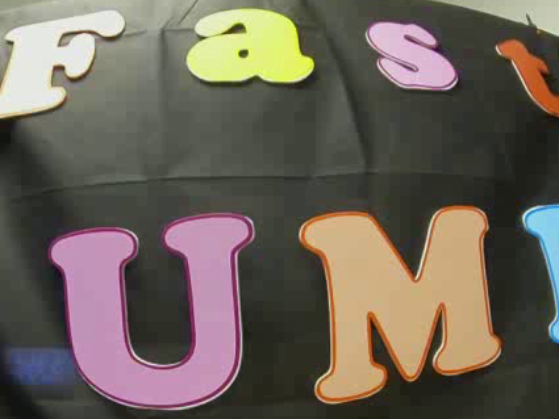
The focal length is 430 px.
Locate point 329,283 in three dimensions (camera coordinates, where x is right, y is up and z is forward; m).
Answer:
(0.081, -0.128, 0.652)

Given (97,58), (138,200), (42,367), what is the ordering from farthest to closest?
1. (97,58)
2. (138,200)
3. (42,367)

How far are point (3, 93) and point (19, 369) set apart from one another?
70.7 cm

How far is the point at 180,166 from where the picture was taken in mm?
726

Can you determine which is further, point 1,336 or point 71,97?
point 71,97

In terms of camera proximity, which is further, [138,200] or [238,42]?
[238,42]

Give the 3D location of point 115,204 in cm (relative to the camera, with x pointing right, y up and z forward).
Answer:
(-27.9, 1.5, 68.5)

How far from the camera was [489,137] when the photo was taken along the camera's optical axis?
0.81 meters

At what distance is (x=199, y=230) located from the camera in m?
0.65

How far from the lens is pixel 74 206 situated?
0.68 m

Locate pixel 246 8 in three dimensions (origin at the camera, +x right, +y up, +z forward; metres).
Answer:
(-0.047, 0.563, 0.931)

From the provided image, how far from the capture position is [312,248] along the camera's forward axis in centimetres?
67.3

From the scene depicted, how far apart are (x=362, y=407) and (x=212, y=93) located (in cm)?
69.9

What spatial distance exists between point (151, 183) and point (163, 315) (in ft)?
0.86

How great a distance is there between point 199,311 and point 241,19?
747 millimetres

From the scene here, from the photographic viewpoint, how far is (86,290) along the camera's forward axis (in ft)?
2.00

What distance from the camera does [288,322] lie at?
63.4 cm

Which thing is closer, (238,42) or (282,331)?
(282,331)

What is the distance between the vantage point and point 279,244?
0.67 m

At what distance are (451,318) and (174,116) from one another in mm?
647

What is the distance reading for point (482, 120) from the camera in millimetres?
831

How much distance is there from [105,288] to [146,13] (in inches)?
30.55

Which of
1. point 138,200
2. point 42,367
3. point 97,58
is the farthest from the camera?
point 97,58
